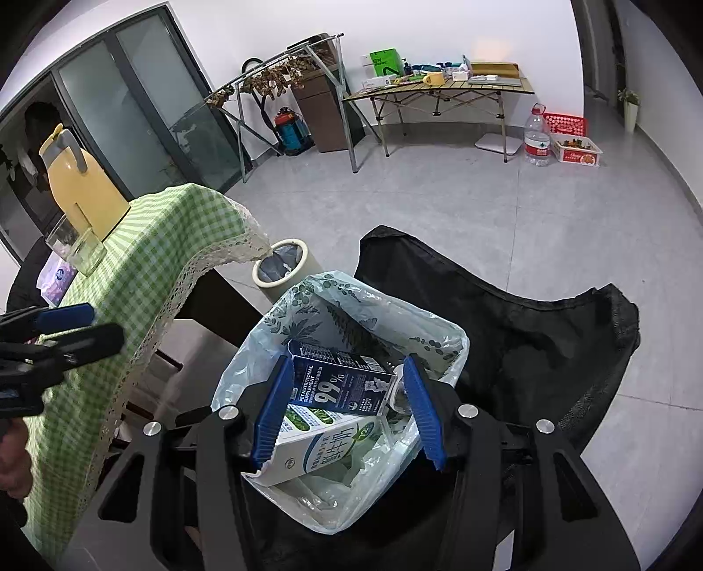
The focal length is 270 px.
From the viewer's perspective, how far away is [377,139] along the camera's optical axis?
1.880 meters

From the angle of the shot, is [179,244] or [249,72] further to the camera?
[249,72]

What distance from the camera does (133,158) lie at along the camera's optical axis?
149.6cm

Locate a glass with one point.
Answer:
(81, 248)

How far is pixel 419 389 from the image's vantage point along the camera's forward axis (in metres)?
0.094

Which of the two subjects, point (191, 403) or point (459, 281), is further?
point (191, 403)

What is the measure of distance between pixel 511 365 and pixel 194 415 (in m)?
0.477

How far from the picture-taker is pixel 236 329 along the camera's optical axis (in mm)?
431

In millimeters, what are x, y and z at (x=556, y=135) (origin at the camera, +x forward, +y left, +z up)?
(1162, -1366, 1038)

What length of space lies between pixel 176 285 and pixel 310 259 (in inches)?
22.54

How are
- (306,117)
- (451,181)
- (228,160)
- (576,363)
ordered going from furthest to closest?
(228,160) → (306,117) → (451,181) → (576,363)

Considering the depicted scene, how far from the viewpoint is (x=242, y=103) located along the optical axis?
6.768 ft

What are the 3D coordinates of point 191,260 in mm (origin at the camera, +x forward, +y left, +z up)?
(318, 211, 43)

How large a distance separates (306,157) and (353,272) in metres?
1.595

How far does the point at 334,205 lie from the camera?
1515mm

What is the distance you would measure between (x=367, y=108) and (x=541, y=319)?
2133 millimetres

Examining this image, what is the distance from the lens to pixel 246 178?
240.8 cm

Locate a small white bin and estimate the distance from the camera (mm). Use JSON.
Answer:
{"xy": [284, 262], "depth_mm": 974}

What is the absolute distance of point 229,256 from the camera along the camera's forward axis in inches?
13.55

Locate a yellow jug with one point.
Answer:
(84, 184)
